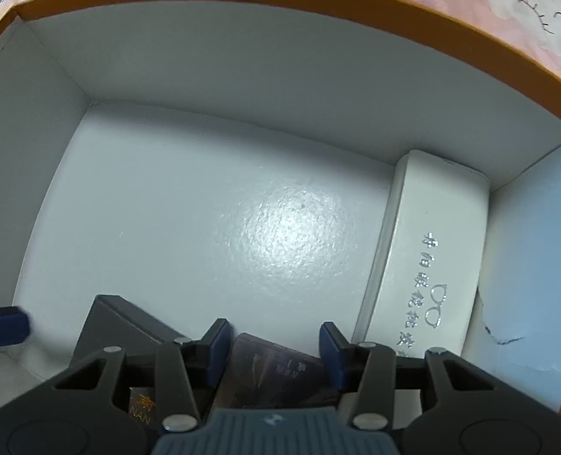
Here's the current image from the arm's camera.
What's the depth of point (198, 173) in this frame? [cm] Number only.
18.9
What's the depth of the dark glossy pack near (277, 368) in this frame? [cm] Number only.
13.8
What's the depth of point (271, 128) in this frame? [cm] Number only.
19.0
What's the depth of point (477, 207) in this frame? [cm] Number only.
14.8
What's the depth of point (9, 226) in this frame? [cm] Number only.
16.4
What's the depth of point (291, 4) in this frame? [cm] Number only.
9.9
